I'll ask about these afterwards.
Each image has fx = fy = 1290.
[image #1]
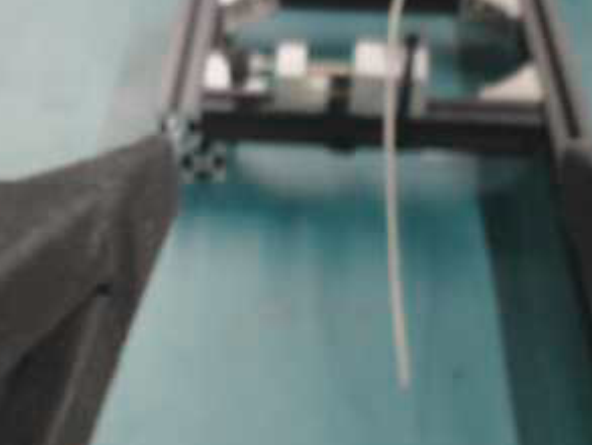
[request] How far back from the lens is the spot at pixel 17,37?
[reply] 66.3 cm.
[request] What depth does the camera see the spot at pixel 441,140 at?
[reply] 55.7 cm.
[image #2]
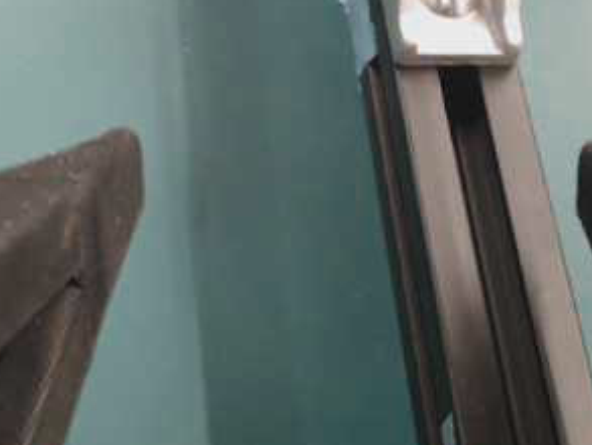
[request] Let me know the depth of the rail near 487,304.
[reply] 17.3 cm.
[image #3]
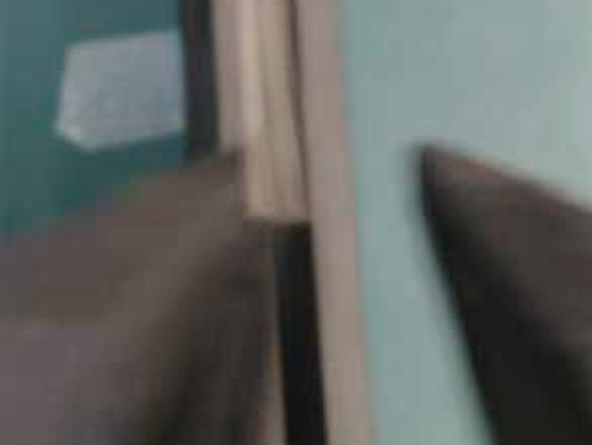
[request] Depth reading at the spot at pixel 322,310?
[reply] 17.9 cm.
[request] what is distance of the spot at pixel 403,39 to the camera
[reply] 23.0 cm.
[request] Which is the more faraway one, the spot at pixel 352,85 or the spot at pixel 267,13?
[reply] The spot at pixel 352,85.
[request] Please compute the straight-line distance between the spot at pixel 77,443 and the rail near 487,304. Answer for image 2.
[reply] 6.3 cm.
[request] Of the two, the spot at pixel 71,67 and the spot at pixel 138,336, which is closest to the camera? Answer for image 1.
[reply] The spot at pixel 138,336.
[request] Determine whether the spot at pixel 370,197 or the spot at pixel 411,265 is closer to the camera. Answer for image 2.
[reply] The spot at pixel 411,265.
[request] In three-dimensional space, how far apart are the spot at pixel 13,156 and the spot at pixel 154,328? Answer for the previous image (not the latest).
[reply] 3.8 cm.
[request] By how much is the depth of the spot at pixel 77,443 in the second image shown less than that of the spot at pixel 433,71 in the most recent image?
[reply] 4.1 cm.
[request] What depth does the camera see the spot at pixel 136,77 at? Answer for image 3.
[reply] 21.2 cm.
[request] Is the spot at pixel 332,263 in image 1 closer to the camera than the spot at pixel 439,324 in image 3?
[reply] No.
